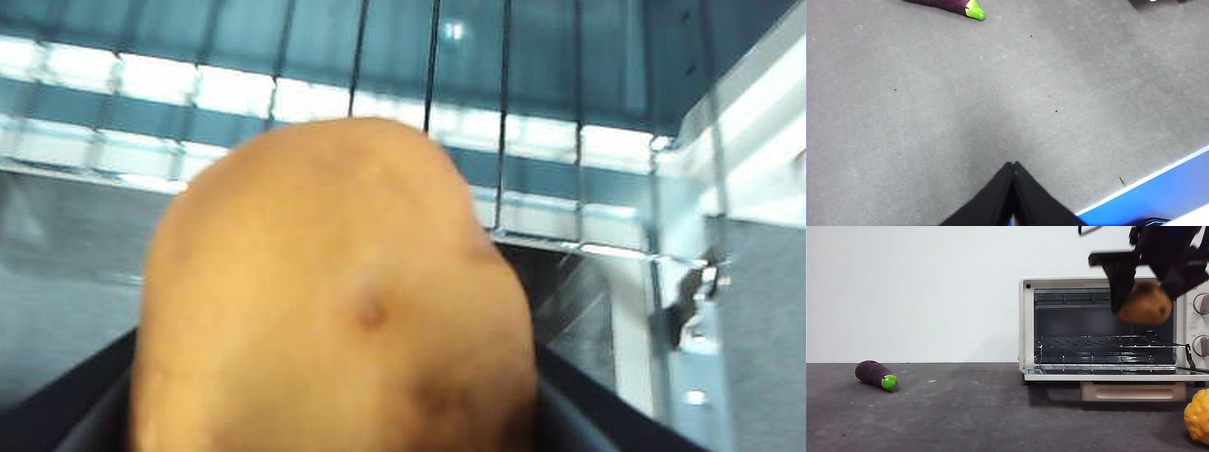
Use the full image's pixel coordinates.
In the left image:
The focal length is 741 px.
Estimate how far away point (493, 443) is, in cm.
9.0
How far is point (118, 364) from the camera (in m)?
0.109
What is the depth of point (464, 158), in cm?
26.6
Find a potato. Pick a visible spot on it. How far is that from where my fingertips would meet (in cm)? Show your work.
Where the fingertips would meet: at (336, 339), depth: about 13.4 cm
Potato: at (337, 364), depth: about 8.1 cm
Ahead = object depth - fingertip depth = 8.1 - 13.4 = -5.3 cm
Right of the fingertips: about 0.0 cm
Down from the fingertips: about -0.8 cm
Total distance = sqrt(ahead^2 + right^2 + down^2) = sqrt((-5.3)^2 + 0.0^2 + (-0.8)^2) = 5.4 cm
